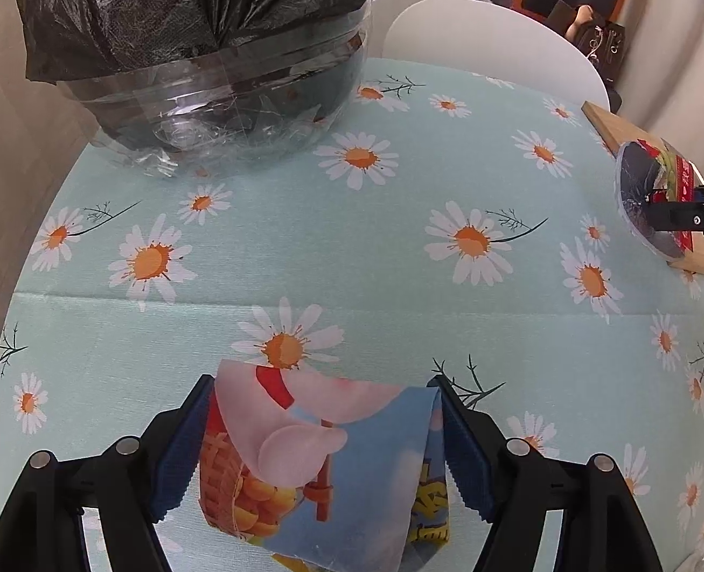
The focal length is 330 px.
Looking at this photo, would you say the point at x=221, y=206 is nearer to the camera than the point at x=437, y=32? yes
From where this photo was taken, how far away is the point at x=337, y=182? 215 mm
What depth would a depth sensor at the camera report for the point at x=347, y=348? 164 mm
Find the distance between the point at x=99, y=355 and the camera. 147 mm
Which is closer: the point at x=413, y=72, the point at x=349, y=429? the point at x=349, y=429
